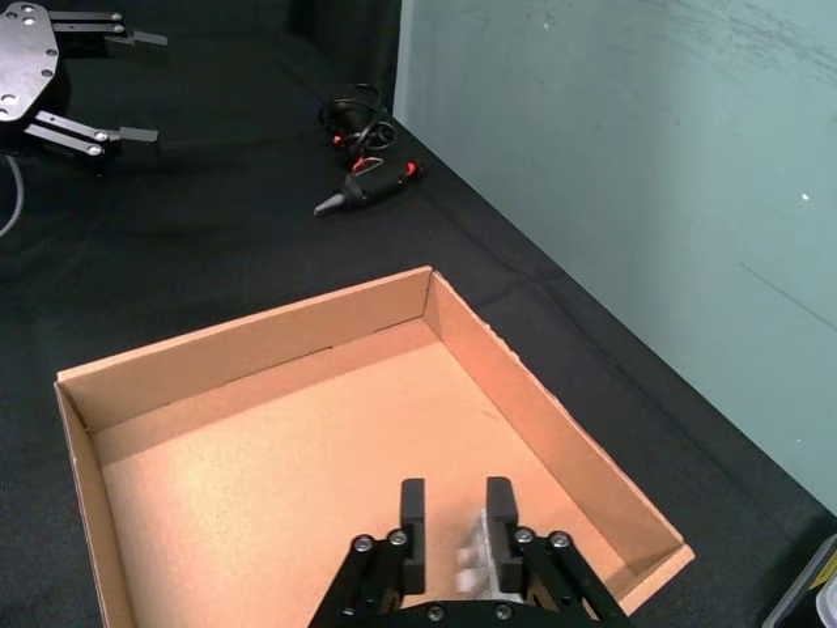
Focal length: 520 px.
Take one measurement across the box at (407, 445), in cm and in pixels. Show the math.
Physical size ≈ 22.5 cm
Edge pixels: (73, 461), (589, 437)
Size in the image = √((589 − 73)² + (461 − 437)²) = 517 px
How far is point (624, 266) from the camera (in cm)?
68.7
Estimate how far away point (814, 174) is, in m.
0.474
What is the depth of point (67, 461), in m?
0.235
